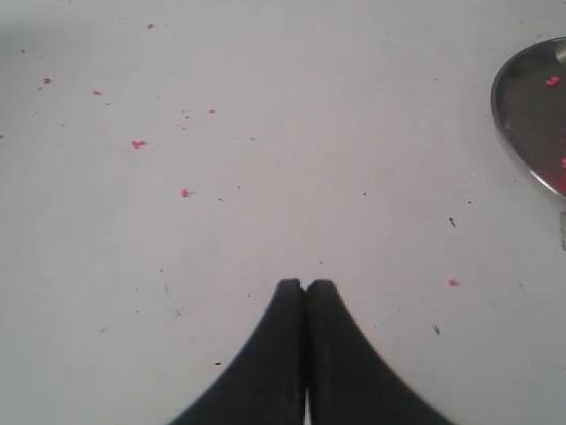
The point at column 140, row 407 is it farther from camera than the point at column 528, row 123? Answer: No
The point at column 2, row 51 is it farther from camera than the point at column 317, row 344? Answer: Yes
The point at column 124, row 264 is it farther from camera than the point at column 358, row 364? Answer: Yes
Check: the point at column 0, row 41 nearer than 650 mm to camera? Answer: Yes
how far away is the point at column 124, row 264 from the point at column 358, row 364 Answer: 227 mm
